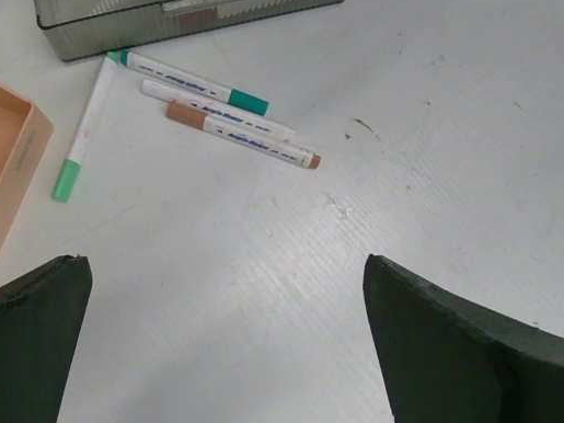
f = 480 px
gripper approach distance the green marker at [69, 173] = 16.4 centimeters
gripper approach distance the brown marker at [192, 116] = 20.5 centimeters
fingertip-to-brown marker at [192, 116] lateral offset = left 2.8 centimeters
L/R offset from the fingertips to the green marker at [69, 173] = left 11.8 centimeters
